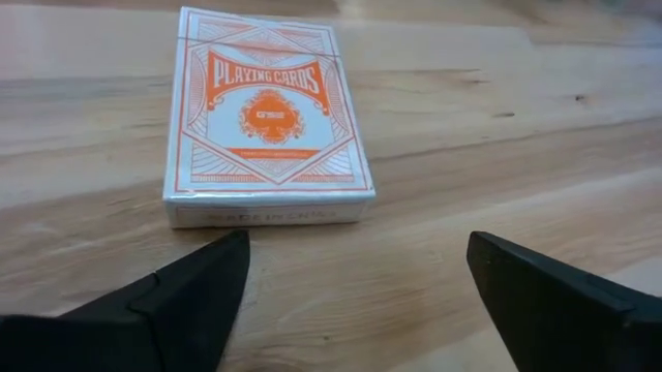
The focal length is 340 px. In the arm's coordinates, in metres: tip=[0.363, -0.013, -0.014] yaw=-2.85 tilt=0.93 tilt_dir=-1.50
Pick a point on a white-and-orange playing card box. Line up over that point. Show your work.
White-and-orange playing card box: pixel (300, 180)
Going straight down, the gripper lands at: (362, 249)
Error right in the picture ≈ -0.024 m
Error up in the picture ≈ 0.014 m
Picture right, in the arm's axes = (cos(yaw), sin(yaw)) = (cos(-2.85), sin(-2.85)) = (-0.958, -0.287)
Picture up, in the arm's axes = (-sin(yaw), cos(yaw)) = (0.287, -0.958)
Move = error right × picture right + error up × picture up = -0.024 × (-0.958, -0.287) + 0.014 × (0.287, -0.958) = (0.027, -0.007) m
New position = tip + move = (0.363, -0.013) + (0.027, -0.007) = (0.390, -0.020) m
Distance to move = √(0.027² + (-0.007)²) = 0.028 m
Lined up to begin with (within 0.02 m)? 0.028 ≥ 0.02, so no
